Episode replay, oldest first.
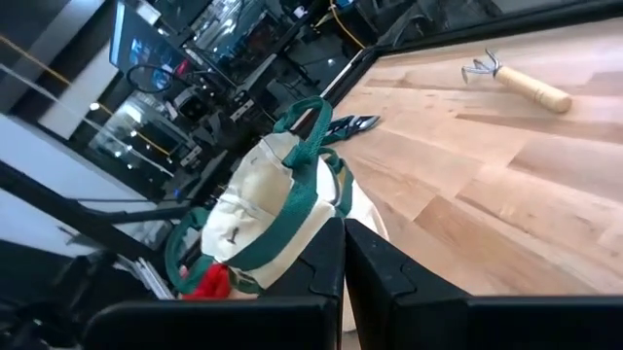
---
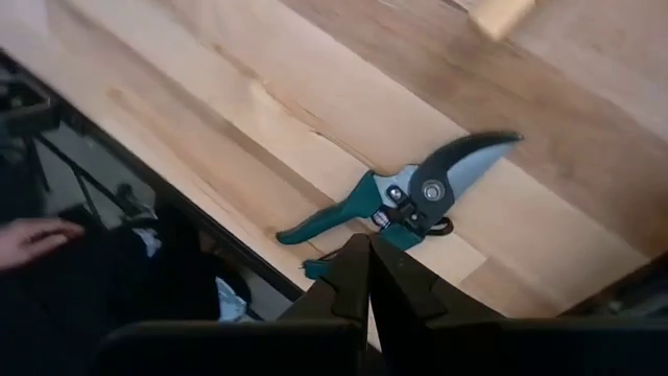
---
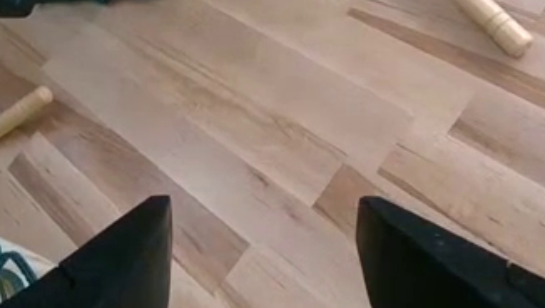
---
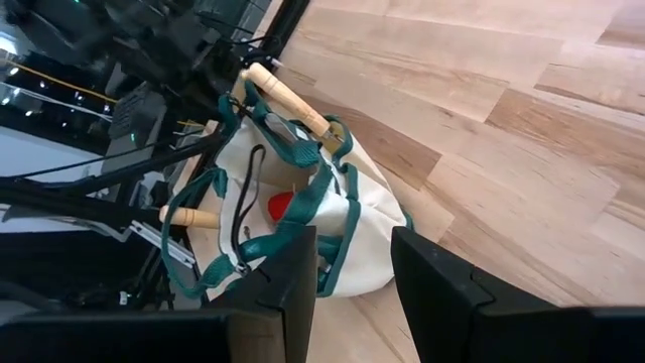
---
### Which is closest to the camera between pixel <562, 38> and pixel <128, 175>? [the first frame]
Pixel <562, 38> is the nearer one.

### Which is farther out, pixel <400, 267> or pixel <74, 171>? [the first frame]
Farther: pixel <74, 171>

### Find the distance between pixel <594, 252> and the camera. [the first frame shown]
Estimated at 19.5 centimetres.

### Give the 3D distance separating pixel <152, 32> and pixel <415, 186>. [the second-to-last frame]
It's about 26.0 centimetres.

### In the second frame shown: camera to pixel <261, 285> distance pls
It's 30.3 centimetres away.

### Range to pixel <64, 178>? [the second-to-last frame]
Looks like 44.4 centimetres.

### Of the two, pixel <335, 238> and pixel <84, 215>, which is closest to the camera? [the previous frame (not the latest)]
Pixel <335, 238> is closer.

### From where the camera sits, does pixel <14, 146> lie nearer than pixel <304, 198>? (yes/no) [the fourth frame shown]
no

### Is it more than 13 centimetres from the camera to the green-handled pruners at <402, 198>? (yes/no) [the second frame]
yes

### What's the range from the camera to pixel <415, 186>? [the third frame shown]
Approximately 35.4 centimetres.

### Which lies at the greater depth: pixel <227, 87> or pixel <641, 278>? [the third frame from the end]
pixel <227, 87>

